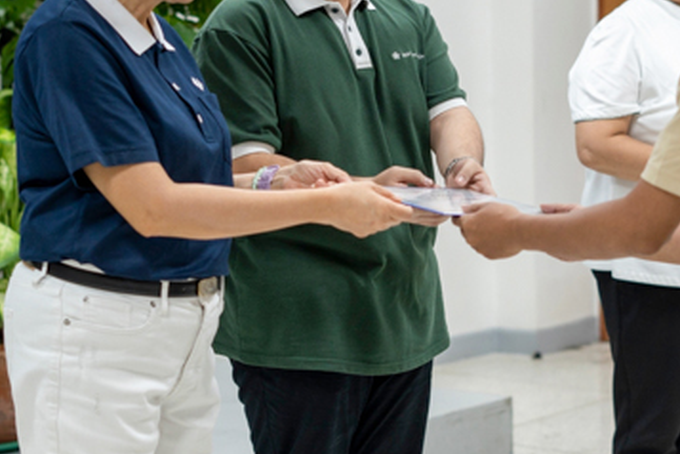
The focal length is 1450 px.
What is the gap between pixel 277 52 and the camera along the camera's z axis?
7.78ft

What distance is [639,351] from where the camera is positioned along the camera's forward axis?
3.02 metres

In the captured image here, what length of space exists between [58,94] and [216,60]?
476 mm

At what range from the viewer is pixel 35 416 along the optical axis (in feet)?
6.69

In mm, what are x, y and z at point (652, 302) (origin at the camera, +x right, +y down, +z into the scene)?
(641, 154, 2979)

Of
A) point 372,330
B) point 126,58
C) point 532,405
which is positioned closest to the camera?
point 126,58

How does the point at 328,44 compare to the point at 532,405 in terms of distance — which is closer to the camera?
the point at 328,44

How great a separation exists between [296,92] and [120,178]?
1.69 ft

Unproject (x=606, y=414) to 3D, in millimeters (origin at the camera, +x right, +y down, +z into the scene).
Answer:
(957, 672, 5227)

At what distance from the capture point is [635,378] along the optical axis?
9.98ft

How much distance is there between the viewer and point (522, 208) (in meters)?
2.20

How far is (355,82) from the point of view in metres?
2.44

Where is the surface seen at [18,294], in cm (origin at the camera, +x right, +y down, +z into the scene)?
(-45, 9, 207)

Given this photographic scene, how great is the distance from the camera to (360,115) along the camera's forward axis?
7.97 feet

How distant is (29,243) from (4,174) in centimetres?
184

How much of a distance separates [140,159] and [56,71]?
167 mm

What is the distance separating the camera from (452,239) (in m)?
6.11

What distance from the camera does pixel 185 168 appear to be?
2061mm

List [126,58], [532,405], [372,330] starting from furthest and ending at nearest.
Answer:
[532,405]
[372,330]
[126,58]

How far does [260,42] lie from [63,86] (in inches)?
19.7

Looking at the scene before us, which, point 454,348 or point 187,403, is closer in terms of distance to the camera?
point 187,403

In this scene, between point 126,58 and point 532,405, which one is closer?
point 126,58

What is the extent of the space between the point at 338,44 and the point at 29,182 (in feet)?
2.02
